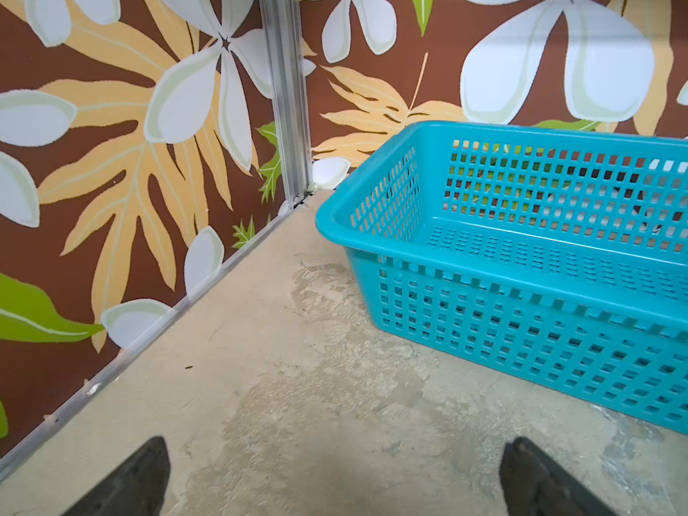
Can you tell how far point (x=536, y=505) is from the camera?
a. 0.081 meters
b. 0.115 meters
a.
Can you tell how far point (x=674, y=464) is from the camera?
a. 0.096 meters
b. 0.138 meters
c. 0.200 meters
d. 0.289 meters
c.
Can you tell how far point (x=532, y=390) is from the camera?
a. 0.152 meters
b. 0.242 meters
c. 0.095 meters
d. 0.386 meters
b.
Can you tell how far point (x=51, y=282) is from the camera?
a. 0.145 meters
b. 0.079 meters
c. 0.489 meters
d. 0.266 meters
d.
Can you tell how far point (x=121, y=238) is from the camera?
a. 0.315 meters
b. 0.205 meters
a.
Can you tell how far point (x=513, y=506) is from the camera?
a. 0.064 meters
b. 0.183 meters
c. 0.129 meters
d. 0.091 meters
d.
